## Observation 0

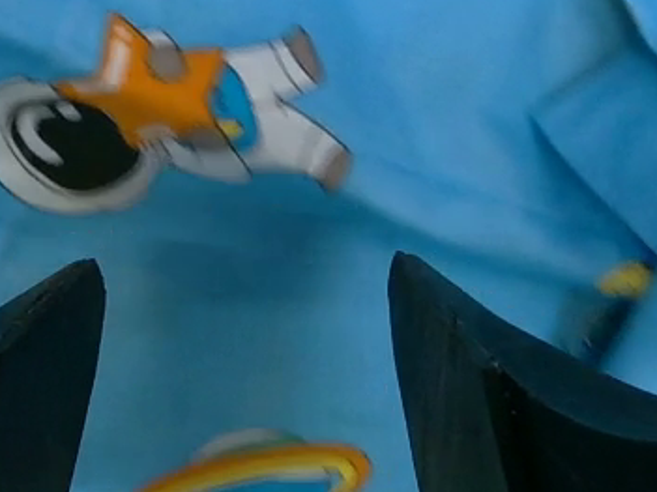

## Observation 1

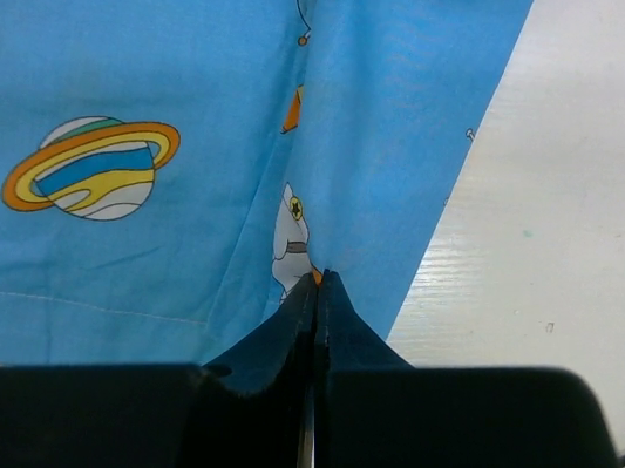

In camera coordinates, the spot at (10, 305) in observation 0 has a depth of 114 millimeters.
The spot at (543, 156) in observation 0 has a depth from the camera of 174 millimeters.
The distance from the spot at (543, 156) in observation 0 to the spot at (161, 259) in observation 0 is 92 millimeters.
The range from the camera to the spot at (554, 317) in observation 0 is 192 millimeters.
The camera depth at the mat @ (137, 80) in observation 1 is 156 millimeters.
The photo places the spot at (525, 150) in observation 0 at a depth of 175 millimeters.
